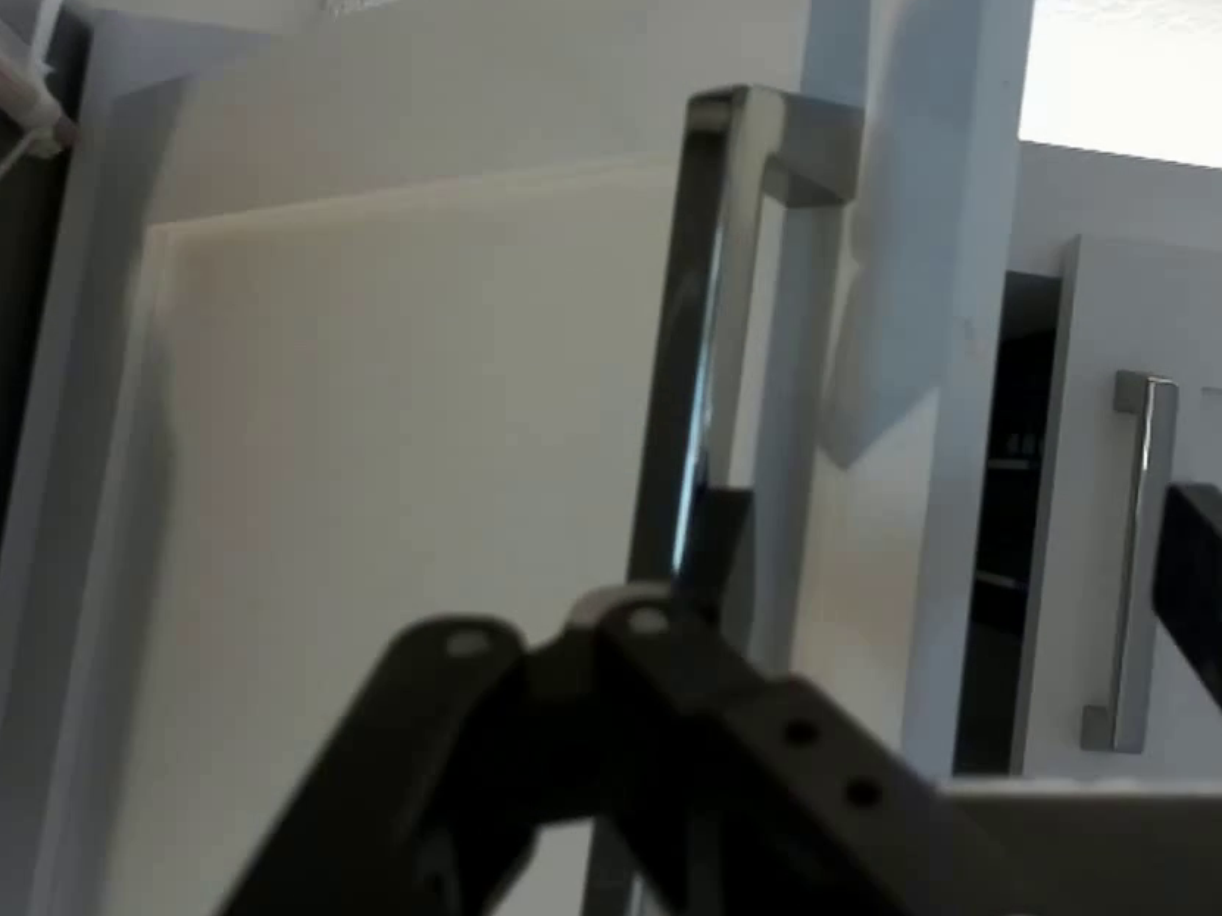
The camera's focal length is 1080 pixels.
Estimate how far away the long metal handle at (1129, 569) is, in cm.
42.6
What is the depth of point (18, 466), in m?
0.434
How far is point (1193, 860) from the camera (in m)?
0.088
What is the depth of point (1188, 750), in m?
0.431
